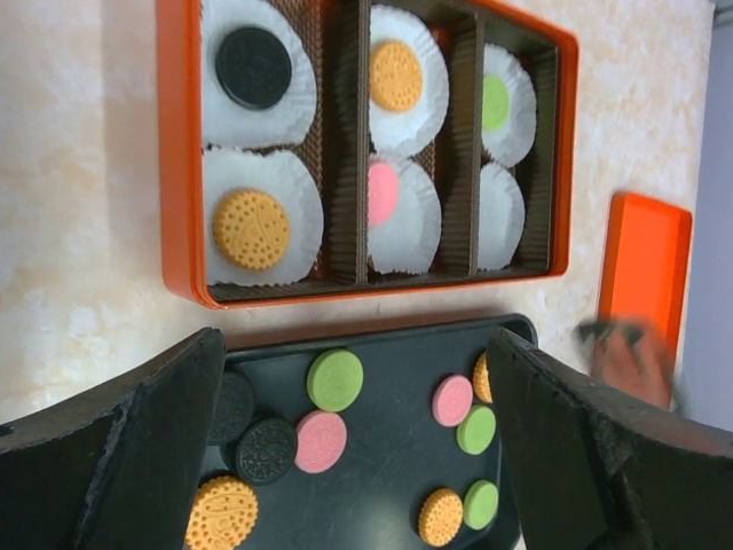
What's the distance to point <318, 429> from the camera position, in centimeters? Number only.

34.7

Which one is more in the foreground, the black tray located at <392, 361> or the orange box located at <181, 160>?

orange box

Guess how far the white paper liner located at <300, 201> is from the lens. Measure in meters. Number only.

0.318

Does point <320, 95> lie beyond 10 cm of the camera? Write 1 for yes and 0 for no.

1

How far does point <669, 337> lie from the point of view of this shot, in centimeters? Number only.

70.8

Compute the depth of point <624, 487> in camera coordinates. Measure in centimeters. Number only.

7.4

